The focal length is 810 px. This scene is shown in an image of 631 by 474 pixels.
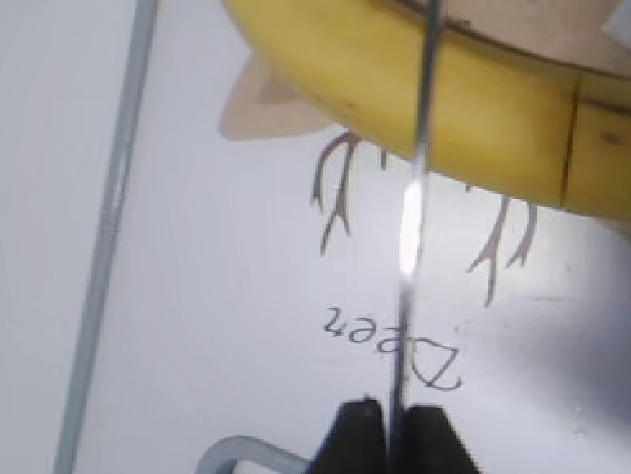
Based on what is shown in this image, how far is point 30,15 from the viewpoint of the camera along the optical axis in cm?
30.4

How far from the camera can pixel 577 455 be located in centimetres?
22.2

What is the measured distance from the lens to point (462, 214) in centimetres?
23.2

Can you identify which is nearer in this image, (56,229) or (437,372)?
(437,372)

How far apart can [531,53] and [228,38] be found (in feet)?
0.322

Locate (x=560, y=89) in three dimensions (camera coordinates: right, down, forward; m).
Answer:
(0.058, -0.035, 0.189)

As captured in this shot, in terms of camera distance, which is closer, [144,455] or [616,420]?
[616,420]

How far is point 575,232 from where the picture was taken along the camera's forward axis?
0.219 meters

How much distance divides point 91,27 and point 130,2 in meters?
0.019

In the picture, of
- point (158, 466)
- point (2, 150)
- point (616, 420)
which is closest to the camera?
point (616, 420)

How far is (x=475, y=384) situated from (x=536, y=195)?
6.4 cm

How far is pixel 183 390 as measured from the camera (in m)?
0.279

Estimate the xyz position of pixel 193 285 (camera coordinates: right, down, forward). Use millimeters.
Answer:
(-41, 16, 275)

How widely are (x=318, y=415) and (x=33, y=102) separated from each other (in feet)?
0.510

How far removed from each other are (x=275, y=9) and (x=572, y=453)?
0.483ft

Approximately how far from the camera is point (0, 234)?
317mm

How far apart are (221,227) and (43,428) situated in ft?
0.366

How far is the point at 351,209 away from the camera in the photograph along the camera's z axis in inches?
9.75

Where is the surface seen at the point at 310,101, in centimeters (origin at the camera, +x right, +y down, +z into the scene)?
(-0.1, -3.8, 22.8)

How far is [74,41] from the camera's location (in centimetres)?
29.6

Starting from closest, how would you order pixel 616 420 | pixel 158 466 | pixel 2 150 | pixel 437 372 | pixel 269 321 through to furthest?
1. pixel 616 420
2. pixel 437 372
3. pixel 269 321
4. pixel 158 466
5. pixel 2 150

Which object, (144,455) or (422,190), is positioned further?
(144,455)

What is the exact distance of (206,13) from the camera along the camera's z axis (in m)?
0.266
